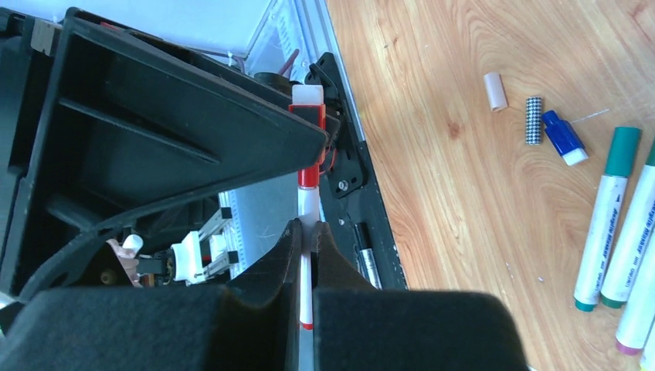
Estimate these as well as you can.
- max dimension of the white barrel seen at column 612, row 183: 3.6 inches
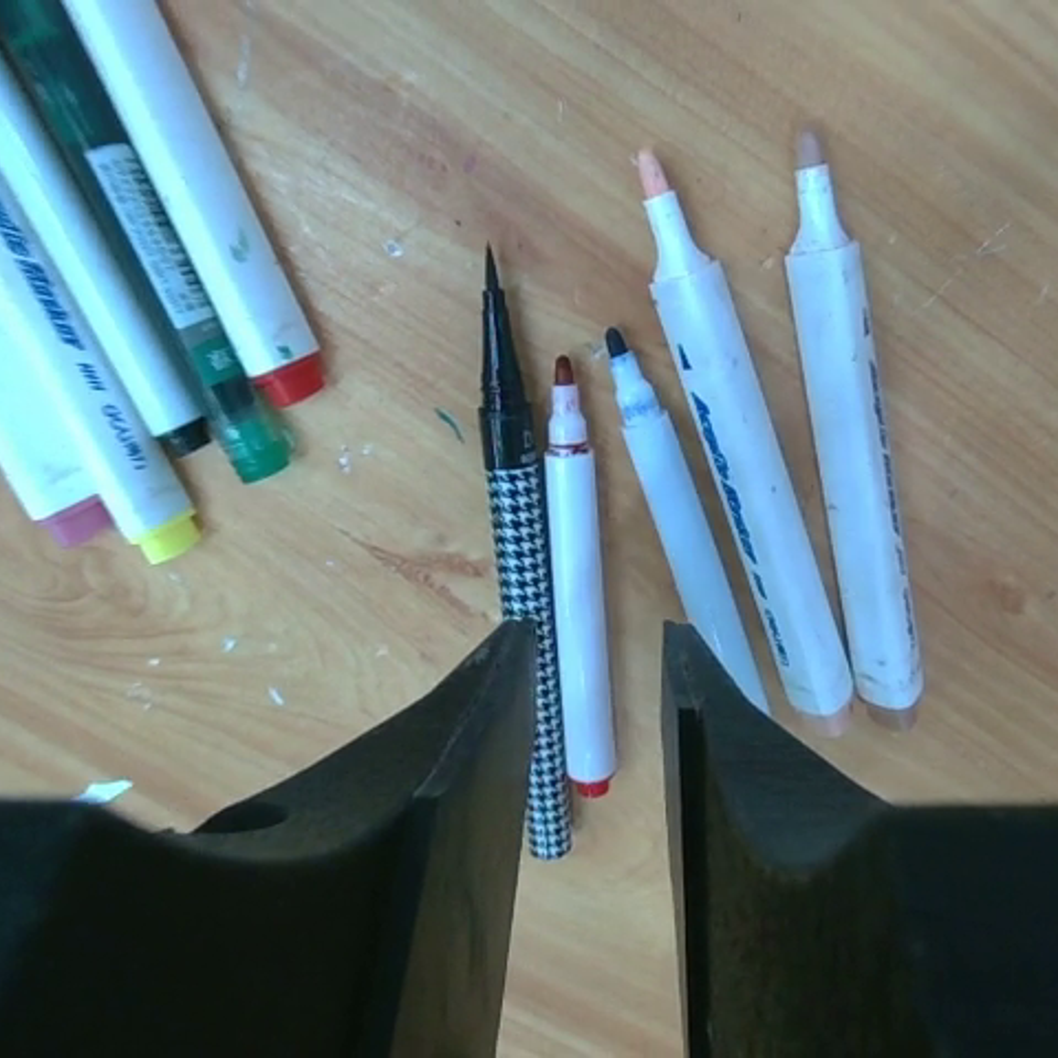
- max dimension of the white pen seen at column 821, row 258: 4.4 inches
